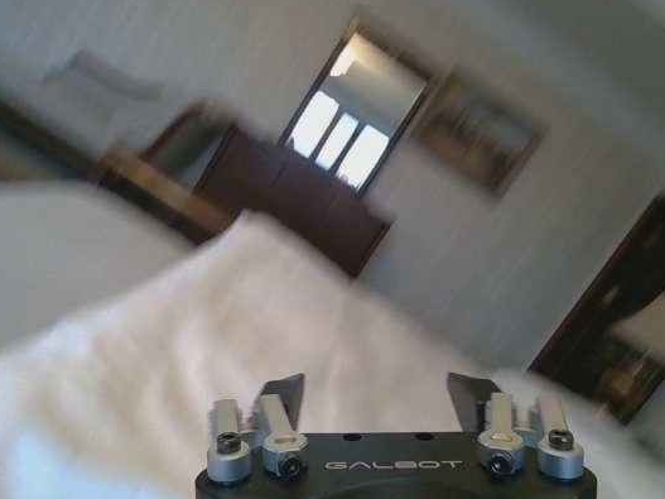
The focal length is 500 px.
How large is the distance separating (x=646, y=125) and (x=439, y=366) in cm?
322.6

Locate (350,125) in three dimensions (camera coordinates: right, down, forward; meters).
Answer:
(0.126, -0.853, 3.492)

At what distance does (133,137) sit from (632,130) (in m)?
3.351

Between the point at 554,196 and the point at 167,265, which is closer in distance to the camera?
the point at 167,265

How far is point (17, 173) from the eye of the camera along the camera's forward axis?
257.2 cm

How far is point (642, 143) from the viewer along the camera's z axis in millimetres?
3528

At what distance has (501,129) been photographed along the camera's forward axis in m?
3.512

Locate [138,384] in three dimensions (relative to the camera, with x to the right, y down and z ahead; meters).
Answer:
(-0.175, 0.122, 0.449)

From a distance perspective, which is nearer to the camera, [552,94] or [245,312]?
[245,312]

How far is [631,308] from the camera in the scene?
3.390 m

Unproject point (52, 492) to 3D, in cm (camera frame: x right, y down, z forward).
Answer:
(-17.0, 14.7, 29.9)

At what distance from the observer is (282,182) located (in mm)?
3094

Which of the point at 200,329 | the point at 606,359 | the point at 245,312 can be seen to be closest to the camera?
the point at 200,329

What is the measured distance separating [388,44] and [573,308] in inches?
91.44

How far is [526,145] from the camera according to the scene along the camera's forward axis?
3526 millimetres

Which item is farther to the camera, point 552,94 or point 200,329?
point 552,94

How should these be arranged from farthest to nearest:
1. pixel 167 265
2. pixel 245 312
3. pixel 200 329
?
pixel 167 265 > pixel 245 312 > pixel 200 329

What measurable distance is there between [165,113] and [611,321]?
3277mm

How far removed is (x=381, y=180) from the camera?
3.560m

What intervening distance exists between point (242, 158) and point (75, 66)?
1.344m

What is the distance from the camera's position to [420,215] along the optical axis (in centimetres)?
359.0

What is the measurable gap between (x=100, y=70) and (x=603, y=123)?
3.504 m

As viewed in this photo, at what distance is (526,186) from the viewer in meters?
3.563
